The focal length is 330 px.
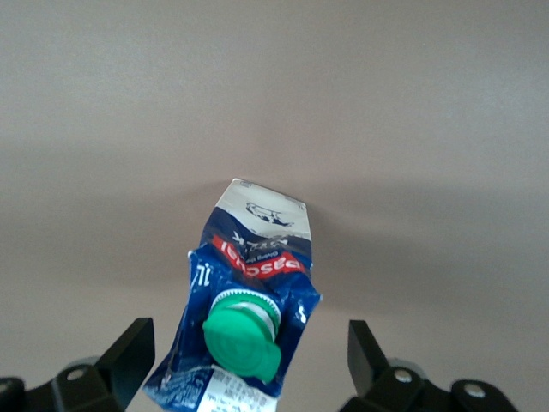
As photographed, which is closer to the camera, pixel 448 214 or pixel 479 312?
pixel 448 214

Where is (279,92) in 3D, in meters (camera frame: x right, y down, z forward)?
(0.002, -0.104, 0.300)

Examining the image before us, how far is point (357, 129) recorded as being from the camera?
306mm

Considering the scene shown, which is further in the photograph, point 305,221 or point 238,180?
point 238,180

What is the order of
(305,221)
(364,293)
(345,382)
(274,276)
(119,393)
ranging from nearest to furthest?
(119,393), (274,276), (305,221), (364,293), (345,382)

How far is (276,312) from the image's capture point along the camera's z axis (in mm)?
145

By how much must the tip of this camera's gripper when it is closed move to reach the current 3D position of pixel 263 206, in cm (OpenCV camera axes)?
(0.1, -6.0, 10.1)

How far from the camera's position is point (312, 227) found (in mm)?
330

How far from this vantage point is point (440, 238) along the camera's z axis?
0.328 m

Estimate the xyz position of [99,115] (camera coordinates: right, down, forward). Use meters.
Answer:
(-0.168, -0.087, 0.311)

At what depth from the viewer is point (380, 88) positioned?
0.297m

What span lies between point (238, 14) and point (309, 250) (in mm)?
217

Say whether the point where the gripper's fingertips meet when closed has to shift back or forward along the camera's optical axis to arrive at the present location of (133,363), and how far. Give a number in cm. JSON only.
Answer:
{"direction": "back", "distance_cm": 3.6}

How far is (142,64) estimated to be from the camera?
0.979 ft

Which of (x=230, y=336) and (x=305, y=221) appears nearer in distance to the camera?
(x=230, y=336)

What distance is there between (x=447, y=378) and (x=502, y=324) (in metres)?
0.085

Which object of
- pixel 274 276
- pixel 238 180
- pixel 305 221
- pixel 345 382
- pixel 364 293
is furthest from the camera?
pixel 345 382

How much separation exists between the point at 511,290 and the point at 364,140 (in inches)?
8.67

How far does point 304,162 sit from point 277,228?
103 mm

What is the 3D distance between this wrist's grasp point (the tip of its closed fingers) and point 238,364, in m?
0.027

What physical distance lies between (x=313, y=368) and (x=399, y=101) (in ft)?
0.962

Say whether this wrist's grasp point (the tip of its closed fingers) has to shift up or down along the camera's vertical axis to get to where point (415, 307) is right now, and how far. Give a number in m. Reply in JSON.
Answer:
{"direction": "down", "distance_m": 0.046}

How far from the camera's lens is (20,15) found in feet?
0.959

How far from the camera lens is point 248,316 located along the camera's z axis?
5.22 inches

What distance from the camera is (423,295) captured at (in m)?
0.344

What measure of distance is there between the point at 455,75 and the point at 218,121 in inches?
8.51

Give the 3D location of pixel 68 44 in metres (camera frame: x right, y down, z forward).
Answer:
(-0.188, -0.147, 0.296)
